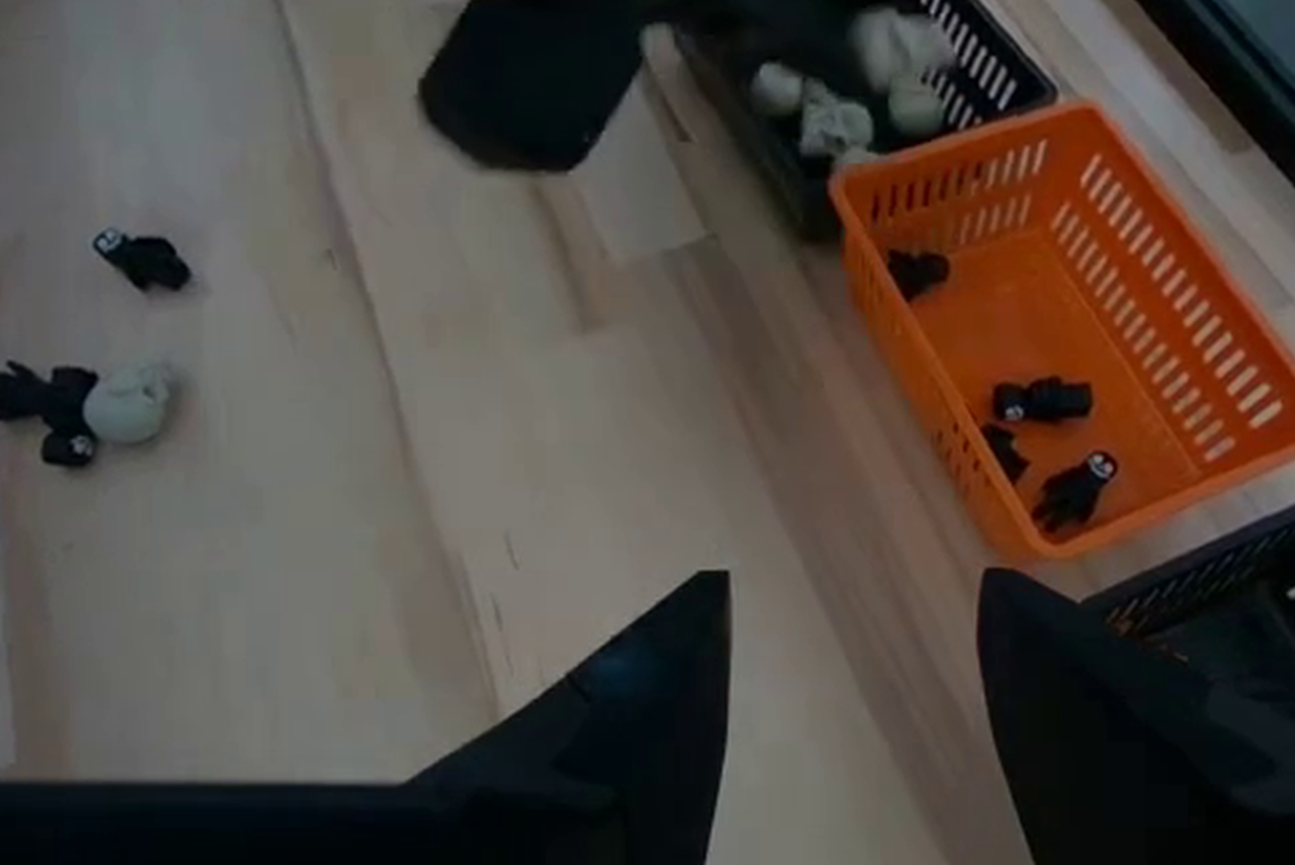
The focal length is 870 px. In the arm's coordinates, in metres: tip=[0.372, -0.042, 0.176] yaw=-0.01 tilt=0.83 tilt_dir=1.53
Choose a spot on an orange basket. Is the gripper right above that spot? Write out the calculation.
Orange basket: at (1162, 303)
Where the gripper would land: (779, 783)
Error right in the image ~ 0.139 m
Error up in the image ~ 0.163 m
Image right, in the arm's axes = (cos(yaw), sin(yaw)) = (cos(-0.01), sin(-0.01)) = (1.000, -0.010)
Image up, in the arm's axes = (-sin(yaw), cos(yaw)) = (0.010, 1.000)
Move = error right * image right + error up * image up = 0.139 * (1.000, -0.010) + 0.163 * (0.010, 1.000) = (0.141, 0.162) m
Target = tip + move = (0.372, -0.042) + (0.141, 0.162) = (0.513, 0.120) m
Length of the move = sqrt(0.141**2 + 0.162**2) = 0.215 m
Lined up (within 0.02 m)? 0.215 >= 0.02, so no
